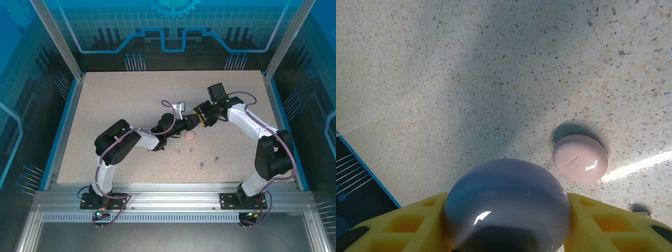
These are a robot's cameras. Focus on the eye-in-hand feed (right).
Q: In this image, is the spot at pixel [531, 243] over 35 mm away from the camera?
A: Yes
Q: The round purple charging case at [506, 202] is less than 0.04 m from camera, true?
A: No
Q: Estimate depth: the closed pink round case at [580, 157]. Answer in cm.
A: 18.0
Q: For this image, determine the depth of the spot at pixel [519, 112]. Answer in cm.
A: 22.0
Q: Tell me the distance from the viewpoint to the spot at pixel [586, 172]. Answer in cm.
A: 18.4
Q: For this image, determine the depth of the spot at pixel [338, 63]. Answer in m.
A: 0.413
